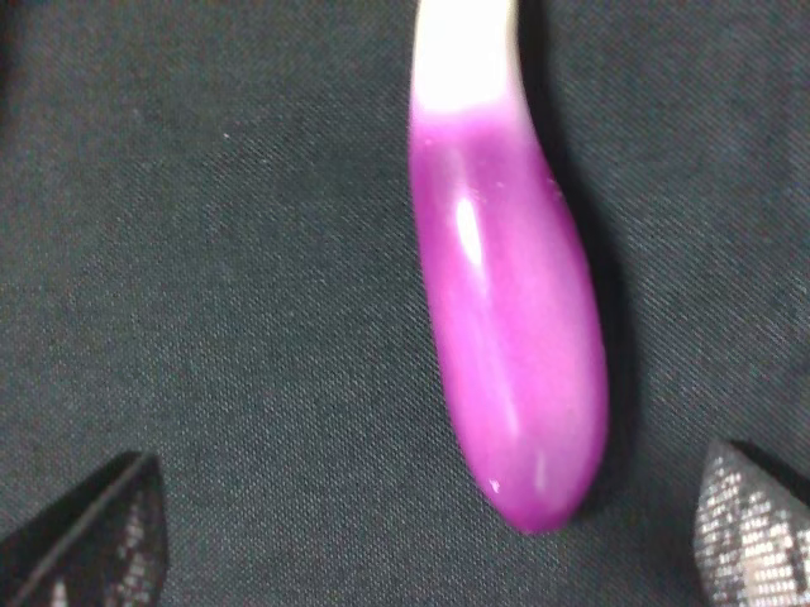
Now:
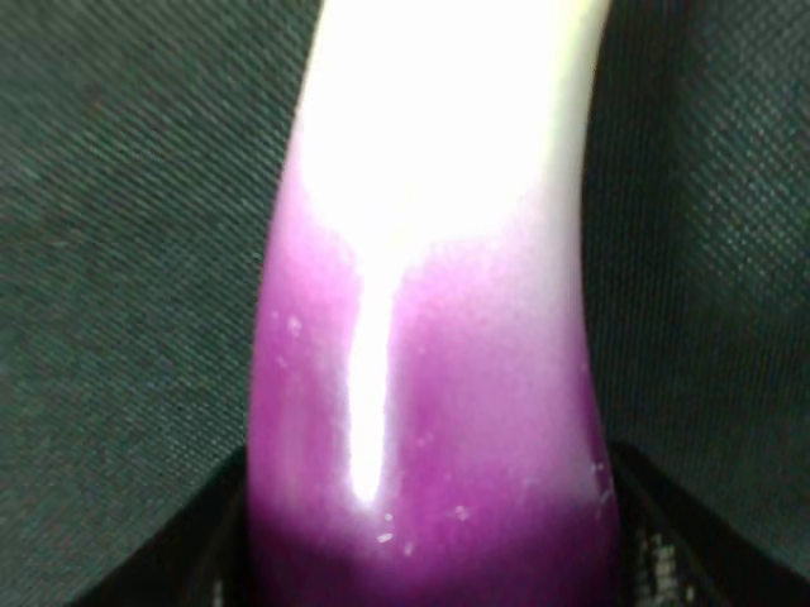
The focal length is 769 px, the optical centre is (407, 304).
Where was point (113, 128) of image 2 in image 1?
[299, 99]
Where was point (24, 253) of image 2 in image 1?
[241, 174]
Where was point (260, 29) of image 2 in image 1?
[378, 44]
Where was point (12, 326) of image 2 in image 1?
[226, 222]
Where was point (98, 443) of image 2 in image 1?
[265, 306]
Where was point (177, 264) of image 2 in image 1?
[325, 178]
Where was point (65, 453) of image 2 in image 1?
[243, 314]
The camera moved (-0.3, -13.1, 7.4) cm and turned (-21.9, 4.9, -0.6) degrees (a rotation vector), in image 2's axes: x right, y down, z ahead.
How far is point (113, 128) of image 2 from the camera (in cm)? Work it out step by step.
Match in image 1: (299, 99)
Lens distortion: small
Corrected for the turn = (299, 99) rotated by (21.9, -4.9, 0.6) degrees = (204, -282)
Shift in y = -282 - 128 = -410 px
Pixels from centre = -282 - 304 = -586 px
Depth = (focal length · move down - pixels from centre · move ahead) / shift = (769 · (-13.1) - (-586) · 7.4) / (-410) = (-10073.9 - (-4336.4)) / (-410) = -5737.5 / (-410) = 14.0 cm
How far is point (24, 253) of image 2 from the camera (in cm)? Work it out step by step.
Match in image 1: (241, 174)
Lens distortion: small
Corrected for the turn = (241, 174) rotated by (21.9, -4.9, 0.6) degrees = (141, -178)
Shift in y = -178 - 253 = -431 px
Pixels from centre = -178 - 304 = -482 px
Depth = (focal length · move down - pixels from centre · move ahead) / shift = (769 · (-13.1) - (-482) · 7.4) / (-431) = (-10073.9 - (-3566.8)) / (-431) = -6507.1 / (-431) = 15.1 cm
